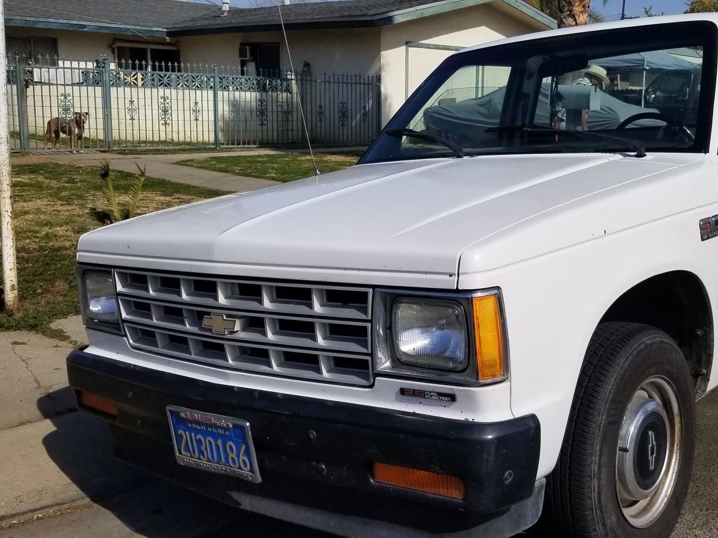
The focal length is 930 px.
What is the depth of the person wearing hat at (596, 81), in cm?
423.0
